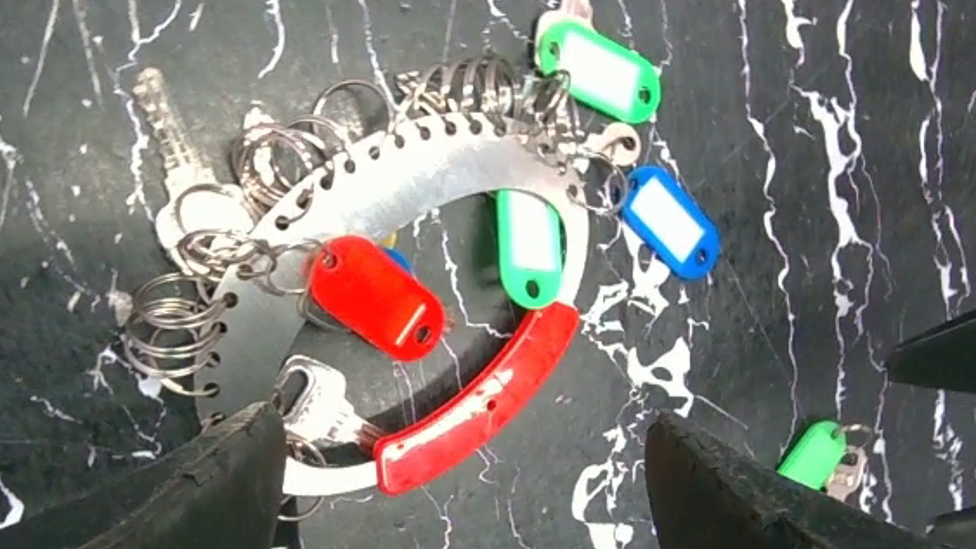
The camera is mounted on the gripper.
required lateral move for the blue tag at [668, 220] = right
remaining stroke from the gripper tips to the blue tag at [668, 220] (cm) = 11
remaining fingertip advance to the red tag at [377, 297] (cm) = 6
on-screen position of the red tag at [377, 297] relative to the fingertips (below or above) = above
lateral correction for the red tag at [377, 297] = left
